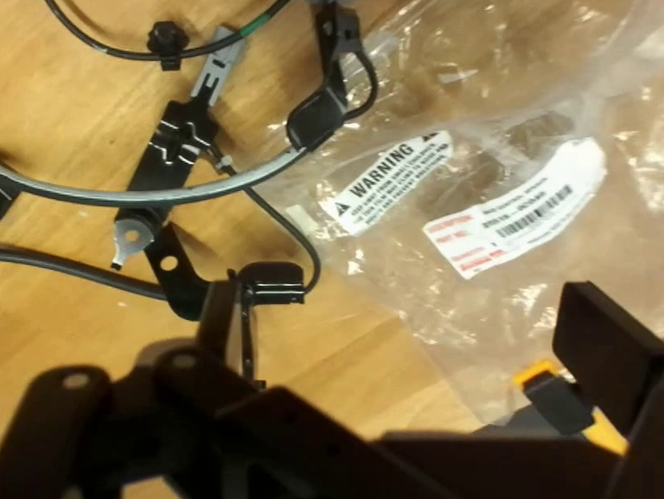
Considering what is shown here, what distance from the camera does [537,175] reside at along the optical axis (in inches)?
13.60

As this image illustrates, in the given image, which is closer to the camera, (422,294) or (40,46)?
(40,46)

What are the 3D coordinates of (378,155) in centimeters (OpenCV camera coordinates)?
(2.6, -5.4, 33.9)

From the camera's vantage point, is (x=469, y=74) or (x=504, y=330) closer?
(x=469, y=74)

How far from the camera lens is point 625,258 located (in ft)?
1.297

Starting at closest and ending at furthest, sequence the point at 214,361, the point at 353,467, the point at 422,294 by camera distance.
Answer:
the point at 353,467 → the point at 214,361 → the point at 422,294

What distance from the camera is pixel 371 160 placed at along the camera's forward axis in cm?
34.2

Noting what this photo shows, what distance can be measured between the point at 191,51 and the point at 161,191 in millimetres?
79

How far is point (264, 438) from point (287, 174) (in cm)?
27.6

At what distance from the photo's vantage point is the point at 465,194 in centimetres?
35.8

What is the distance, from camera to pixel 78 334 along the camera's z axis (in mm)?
419

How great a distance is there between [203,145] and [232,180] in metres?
0.026

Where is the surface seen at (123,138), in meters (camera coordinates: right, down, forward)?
(-0.121, -0.065, 0.336)

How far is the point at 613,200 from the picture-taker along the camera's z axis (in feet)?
1.217

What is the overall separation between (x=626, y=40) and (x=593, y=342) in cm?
23.8

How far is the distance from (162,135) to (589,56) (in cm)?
23.5

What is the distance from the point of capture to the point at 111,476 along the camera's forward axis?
108 millimetres

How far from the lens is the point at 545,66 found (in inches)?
12.85

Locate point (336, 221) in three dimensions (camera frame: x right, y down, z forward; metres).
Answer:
(0.002, -0.017, 0.368)

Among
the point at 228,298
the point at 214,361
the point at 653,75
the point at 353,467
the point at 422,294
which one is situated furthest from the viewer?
the point at 422,294

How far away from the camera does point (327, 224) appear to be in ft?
1.211

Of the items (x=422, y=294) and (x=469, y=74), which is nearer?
(x=469, y=74)

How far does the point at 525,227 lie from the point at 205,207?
194mm
